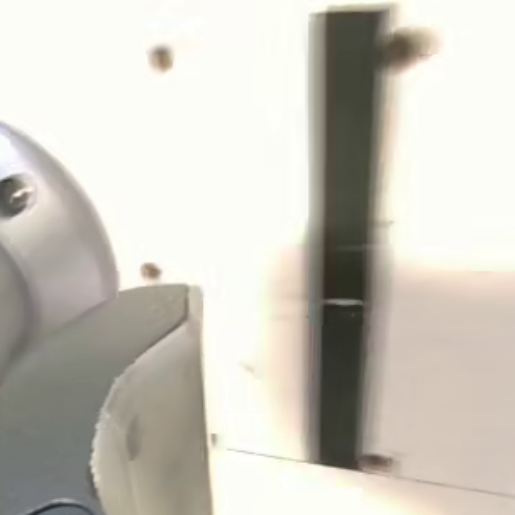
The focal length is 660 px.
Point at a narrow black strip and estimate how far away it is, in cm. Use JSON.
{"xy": [348, 38], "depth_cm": 16.3}
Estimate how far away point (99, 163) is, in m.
0.203
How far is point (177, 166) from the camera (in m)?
0.196
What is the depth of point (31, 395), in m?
0.090
